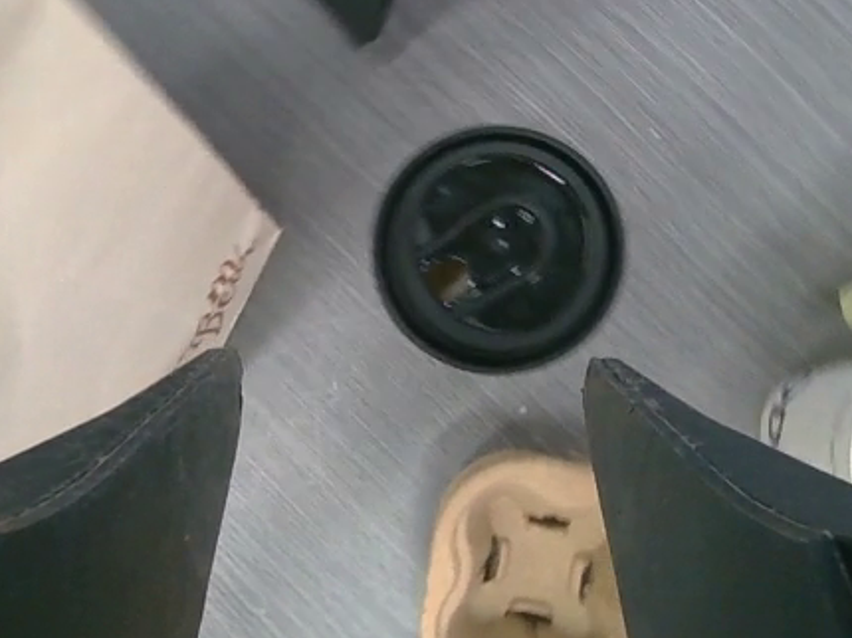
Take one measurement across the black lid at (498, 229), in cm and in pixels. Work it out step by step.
Actual size ≈ 8.4 cm
Edges: (498, 127), (498, 371)
Apparent size = 371 - 127 = 244 px
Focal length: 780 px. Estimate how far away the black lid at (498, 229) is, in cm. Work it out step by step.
Distance from the camera = focal length * actual size / apparent size = 780 * 8.4 / 244 = 26.9 cm
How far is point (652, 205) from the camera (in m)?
0.39
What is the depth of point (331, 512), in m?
0.38
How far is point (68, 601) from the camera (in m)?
0.08
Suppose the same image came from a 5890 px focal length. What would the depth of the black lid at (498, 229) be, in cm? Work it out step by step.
Distance from the camera = focal length * actual size / apparent size = 5890 * 8.4 / 244 = 202.8 cm
